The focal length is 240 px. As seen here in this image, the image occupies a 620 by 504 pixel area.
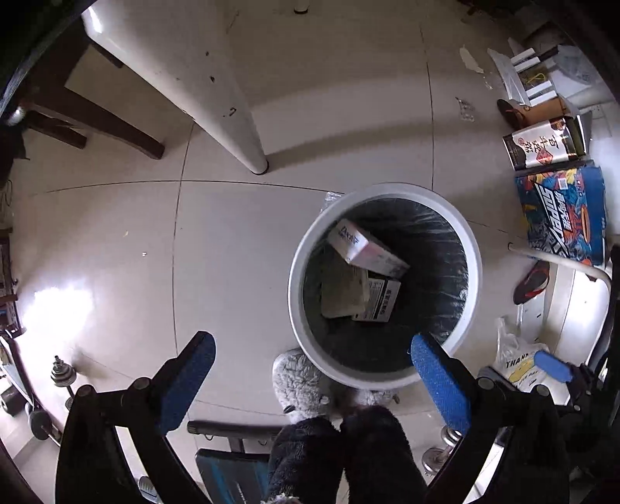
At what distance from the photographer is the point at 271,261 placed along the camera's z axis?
0.504 meters

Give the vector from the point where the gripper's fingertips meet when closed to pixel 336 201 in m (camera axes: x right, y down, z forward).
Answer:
(0.027, -0.099, 0.107)

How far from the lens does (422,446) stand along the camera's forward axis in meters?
0.616

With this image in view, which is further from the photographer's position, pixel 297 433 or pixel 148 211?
pixel 148 211

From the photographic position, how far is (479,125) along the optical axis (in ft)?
1.547

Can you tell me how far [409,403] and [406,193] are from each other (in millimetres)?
629

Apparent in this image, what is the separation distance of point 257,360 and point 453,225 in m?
0.504

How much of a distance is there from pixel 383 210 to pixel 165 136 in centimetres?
54.8

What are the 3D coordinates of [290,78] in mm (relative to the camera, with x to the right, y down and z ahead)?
(-50, -450, 446)

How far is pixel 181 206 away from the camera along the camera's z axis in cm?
47.9

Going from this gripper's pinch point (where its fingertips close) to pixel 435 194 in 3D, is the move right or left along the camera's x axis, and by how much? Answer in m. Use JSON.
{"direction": "right", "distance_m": 0.144}

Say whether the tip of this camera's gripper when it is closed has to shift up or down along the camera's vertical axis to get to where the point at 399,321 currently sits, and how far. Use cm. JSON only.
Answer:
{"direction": "down", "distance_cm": 6.4}

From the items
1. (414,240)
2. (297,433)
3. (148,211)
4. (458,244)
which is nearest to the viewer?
(458,244)

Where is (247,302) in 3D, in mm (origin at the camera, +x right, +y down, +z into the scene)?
(-141, 88, 514)

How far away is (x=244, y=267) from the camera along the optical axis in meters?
0.504

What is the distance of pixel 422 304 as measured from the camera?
13.82 inches

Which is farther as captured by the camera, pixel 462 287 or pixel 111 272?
pixel 111 272

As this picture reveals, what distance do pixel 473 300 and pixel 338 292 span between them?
0.656 feet

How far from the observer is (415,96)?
46.0 centimetres

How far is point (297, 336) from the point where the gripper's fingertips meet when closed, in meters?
0.126

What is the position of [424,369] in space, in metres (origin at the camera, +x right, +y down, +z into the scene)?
(0.054, 0.050, 0.095)

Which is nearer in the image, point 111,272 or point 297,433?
point 297,433

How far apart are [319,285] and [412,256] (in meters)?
0.166

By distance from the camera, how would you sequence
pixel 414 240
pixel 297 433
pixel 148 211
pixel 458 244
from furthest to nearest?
pixel 148 211 → pixel 297 433 → pixel 414 240 → pixel 458 244

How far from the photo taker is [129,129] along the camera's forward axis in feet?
1.017

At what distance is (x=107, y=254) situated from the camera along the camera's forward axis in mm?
482

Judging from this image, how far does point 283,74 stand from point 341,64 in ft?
0.498
